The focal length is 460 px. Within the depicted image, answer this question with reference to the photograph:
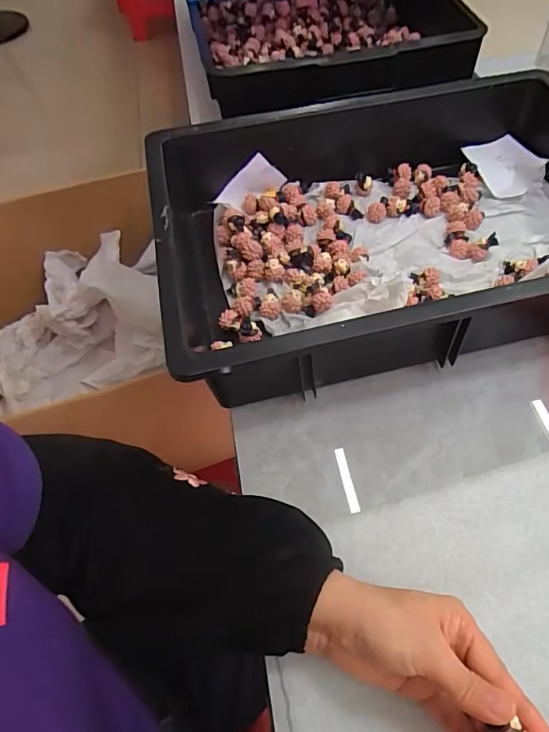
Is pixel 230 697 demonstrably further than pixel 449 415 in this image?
Yes

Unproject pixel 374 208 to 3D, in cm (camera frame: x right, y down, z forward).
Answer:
(12.0, -17.3, 52.3)

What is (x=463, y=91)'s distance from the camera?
524 millimetres

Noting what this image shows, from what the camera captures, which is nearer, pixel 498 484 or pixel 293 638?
pixel 293 638

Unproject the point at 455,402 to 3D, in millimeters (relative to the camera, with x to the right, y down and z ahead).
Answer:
(166, 36, 387)

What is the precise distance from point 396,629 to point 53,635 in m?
0.178

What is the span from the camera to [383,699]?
26.4 cm

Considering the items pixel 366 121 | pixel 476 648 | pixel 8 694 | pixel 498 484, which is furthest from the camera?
pixel 366 121

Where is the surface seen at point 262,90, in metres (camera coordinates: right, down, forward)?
(-0.005, -0.358, 0.646)

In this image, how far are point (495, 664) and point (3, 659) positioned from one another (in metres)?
0.249

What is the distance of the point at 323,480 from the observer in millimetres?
358

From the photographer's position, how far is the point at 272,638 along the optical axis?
0.878 ft

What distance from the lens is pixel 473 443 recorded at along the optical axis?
1.188 feet

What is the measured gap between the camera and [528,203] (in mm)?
515

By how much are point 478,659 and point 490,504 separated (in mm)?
123

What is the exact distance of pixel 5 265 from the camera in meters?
0.787

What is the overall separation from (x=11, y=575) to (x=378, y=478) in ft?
0.807

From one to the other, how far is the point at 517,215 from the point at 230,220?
1.058 feet

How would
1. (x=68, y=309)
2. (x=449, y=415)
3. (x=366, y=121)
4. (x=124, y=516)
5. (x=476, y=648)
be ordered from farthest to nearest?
(x=68, y=309)
(x=366, y=121)
(x=449, y=415)
(x=124, y=516)
(x=476, y=648)

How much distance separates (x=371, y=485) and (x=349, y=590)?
0.356ft

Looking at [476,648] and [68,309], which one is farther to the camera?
[68,309]

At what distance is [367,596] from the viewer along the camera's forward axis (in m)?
0.250

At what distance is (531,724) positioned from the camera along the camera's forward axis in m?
0.213
